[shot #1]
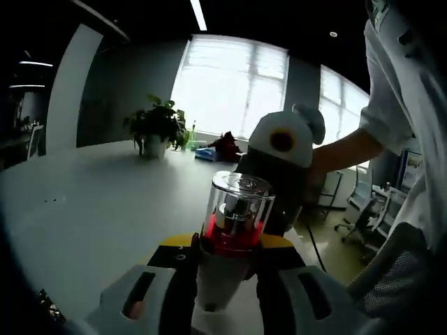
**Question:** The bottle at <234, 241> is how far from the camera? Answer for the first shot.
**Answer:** 0.08 m

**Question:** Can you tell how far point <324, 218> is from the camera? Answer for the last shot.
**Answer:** 2.01 m

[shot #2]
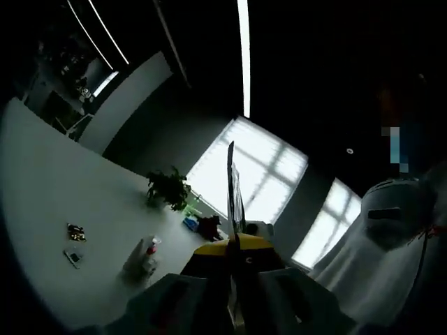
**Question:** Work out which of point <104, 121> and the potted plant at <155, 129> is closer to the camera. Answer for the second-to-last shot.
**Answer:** the potted plant at <155, 129>

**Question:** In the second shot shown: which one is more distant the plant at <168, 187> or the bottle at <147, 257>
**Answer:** the plant

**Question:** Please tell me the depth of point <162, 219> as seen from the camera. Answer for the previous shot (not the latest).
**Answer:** 0.28 m

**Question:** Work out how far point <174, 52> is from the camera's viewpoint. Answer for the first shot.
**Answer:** 1.87 m

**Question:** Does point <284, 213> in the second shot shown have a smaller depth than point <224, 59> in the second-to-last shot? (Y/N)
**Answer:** N

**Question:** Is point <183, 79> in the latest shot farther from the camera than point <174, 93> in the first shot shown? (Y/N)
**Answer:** Y

